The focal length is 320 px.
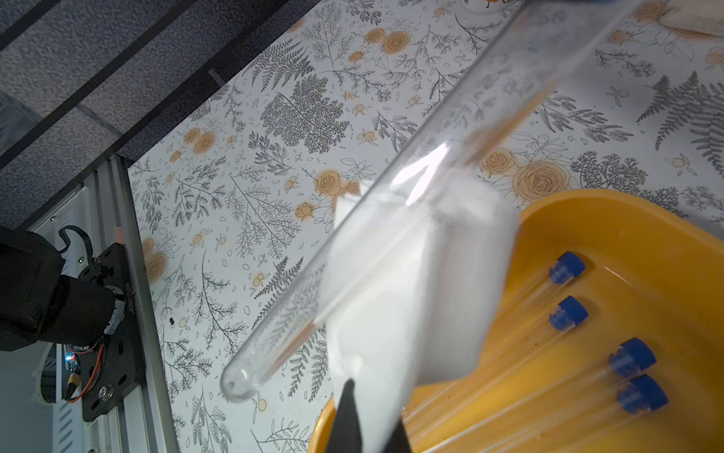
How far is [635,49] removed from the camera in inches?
11.21

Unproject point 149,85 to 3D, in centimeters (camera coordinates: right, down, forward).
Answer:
(-35.9, -22.3, 54.0)

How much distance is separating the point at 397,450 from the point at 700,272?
200 mm

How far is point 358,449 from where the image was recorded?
7.2 cm

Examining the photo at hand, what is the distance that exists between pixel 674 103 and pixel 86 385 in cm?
60.8

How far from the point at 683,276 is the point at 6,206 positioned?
845 mm

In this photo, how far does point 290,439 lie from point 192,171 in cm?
35.6

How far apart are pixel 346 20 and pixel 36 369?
23.26 inches

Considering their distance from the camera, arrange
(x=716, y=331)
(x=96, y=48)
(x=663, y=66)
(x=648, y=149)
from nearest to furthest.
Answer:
(x=716, y=331)
(x=648, y=149)
(x=663, y=66)
(x=96, y=48)

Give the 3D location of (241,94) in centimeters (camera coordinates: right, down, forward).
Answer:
(-18.7, -19.2, 49.8)

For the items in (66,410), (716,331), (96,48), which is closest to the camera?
(716,331)

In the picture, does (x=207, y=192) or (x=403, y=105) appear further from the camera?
(x=207, y=192)

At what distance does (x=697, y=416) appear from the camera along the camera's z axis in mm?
182

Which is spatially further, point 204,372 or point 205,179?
point 205,179

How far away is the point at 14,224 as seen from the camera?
556 mm

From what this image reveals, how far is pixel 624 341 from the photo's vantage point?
0.676ft

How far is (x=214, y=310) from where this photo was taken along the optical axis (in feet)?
1.125

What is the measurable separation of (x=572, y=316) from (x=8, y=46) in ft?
2.322

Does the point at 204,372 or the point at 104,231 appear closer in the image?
the point at 204,372

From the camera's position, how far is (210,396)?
0.304 metres

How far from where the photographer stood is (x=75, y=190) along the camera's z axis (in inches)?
22.41

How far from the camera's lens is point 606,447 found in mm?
191

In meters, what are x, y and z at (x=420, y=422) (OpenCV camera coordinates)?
(0.040, 0.125, 0.229)
